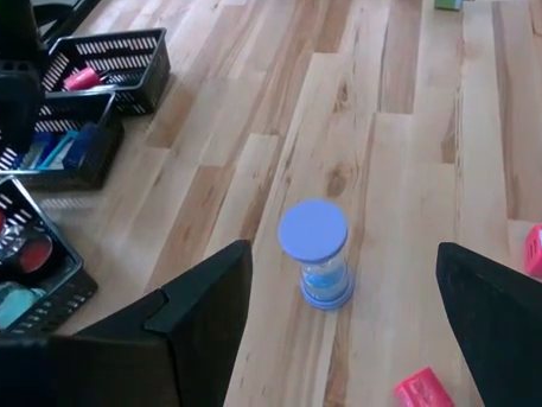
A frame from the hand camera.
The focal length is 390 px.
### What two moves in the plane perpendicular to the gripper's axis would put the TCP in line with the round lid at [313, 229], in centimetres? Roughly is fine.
Left by 1 cm, down by 5 cm

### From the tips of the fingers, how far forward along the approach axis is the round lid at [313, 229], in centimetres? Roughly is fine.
Around 13 cm

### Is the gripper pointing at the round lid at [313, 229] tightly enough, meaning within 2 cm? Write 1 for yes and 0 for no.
0

